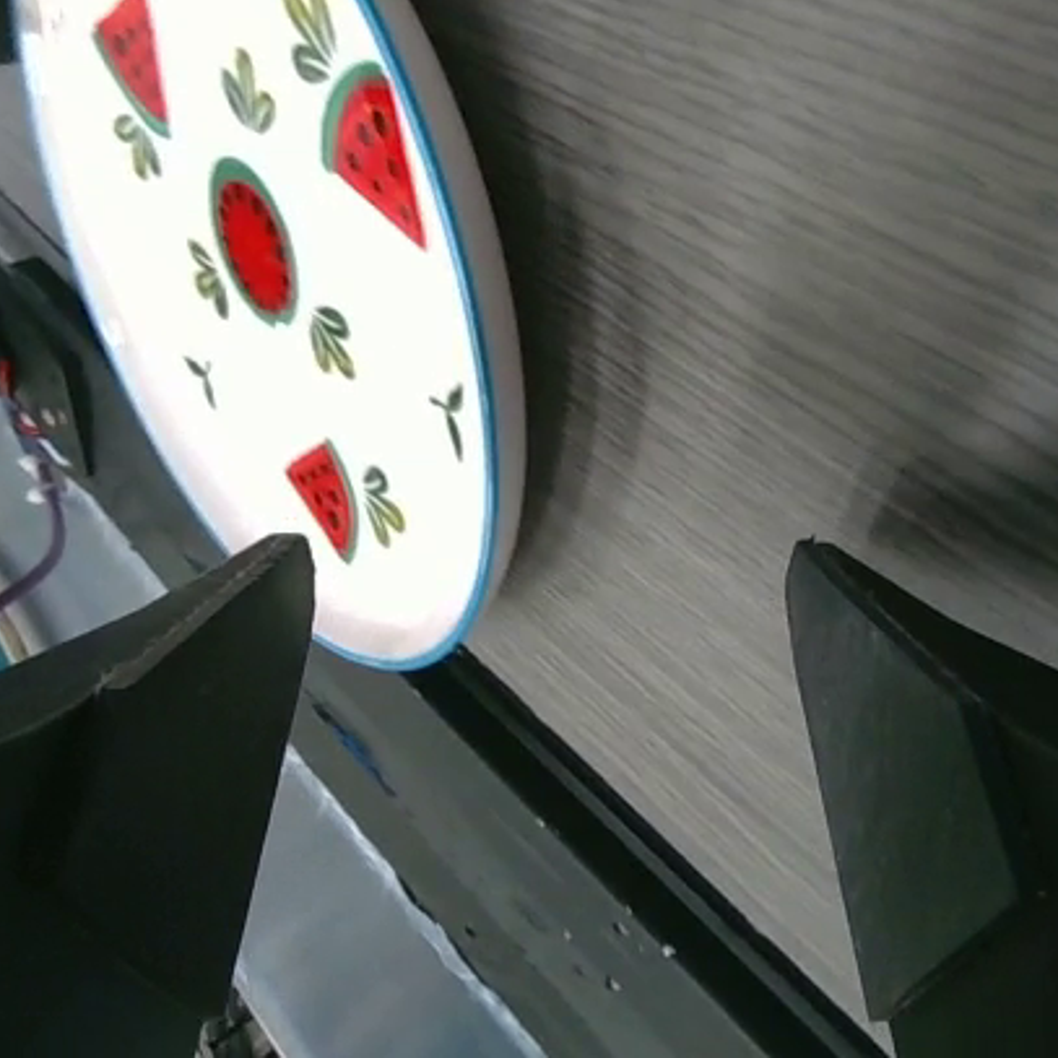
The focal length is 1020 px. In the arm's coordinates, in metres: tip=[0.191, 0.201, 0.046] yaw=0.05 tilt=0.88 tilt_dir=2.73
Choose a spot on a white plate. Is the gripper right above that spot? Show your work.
White plate: pixel (258, 159)
Spot straight below the gripper: (708, 467)
Gap right in the picture ≈ -0.126 m
Gap up in the picture ≈ 0.028 m
Picture right, in the arm's axes = (cos(yaw), sin(yaw)) = (cos(0.05), sin(0.05)) = (0.999, 0.050)
Picture up, in the arm's axes = (-sin(yaw), cos(yaw)) = (-0.050, 0.999)
Move = gap right · picture right + gap up · picture up = -0.126 · (0.999, 0.050) + 0.028 · (-0.050, 0.999) = (-0.127, 0.022) m
Goal = tip + move = (0.191, 0.201) + (-0.127, 0.022) = (0.064, 0.223) m
Distance to move = √((-0.127)² + 0.022²) = 0.129 m
Lined up (within 0.02 m)? 0.129 ≥ 0.02, so no
